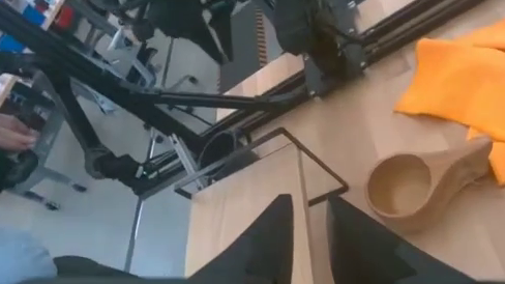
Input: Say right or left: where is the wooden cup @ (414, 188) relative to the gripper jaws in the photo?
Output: right
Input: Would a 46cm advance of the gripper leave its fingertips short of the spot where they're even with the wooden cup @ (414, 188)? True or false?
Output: false
